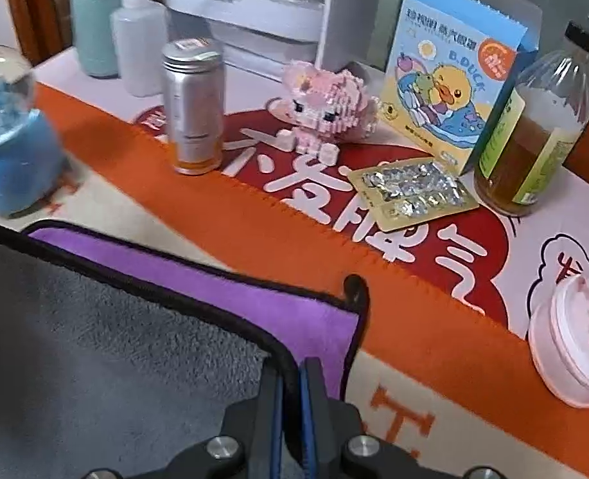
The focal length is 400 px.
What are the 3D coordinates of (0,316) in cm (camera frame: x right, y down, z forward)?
(-13.7, 3.3, 14.3)

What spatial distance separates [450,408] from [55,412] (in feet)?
0.770

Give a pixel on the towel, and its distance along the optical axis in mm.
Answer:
(63, 339), 141 mm

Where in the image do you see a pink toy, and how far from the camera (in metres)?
(327,107), 0.325 metres

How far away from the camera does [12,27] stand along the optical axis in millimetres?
906

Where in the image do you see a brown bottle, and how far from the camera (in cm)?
(532, 133), 27.8 cm

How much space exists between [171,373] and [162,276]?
0.473 feet

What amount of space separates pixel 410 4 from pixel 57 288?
357 mm

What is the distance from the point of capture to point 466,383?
0.243m

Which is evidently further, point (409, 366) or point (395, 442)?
point (409, 366)

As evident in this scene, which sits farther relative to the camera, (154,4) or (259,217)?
(154,4)

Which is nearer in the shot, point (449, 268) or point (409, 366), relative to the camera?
point (409, 366)

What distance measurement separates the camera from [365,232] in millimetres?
319

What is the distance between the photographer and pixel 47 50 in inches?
38.19

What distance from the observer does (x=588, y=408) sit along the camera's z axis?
0.231 meters

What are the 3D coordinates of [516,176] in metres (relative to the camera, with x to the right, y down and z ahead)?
(0.200, -0.059, 0.311)

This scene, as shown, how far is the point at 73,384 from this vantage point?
0.138 m

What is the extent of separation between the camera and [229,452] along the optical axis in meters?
0.070

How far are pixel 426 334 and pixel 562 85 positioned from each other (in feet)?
0.765

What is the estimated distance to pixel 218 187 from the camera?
331 millimetres
